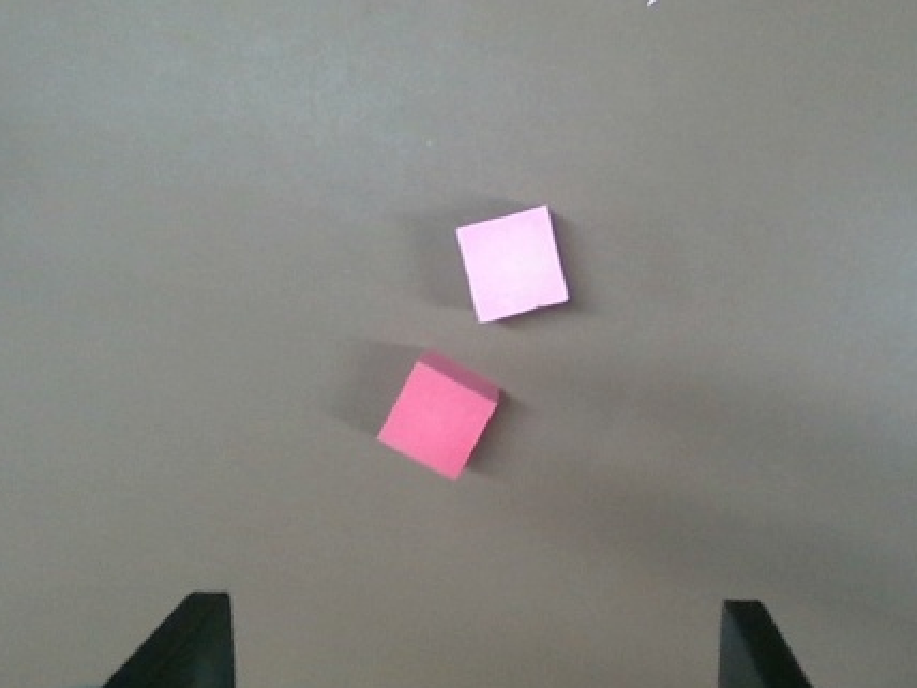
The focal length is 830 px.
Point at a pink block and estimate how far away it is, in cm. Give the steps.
Pixel: (440, 416)
Edges: (401, 393), (481, 436)
Apparent size = sqrt((481 - 401)**2 + (436 - 393)**2) = 91 px
Real size ~ 5.9 cm
Depth = focal length * real size / apparent size = 830 * 5.9 / 91 = 53.8 cm
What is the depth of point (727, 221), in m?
0.587
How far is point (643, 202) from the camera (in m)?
0.586
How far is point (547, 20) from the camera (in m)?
0.572
